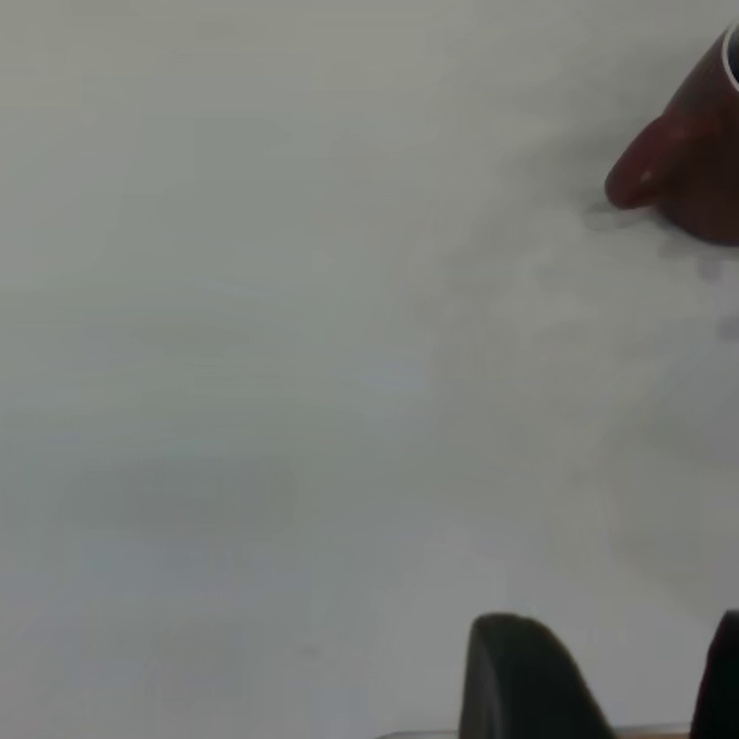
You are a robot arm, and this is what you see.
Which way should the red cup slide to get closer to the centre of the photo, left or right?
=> left
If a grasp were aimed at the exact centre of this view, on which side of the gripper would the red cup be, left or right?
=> right
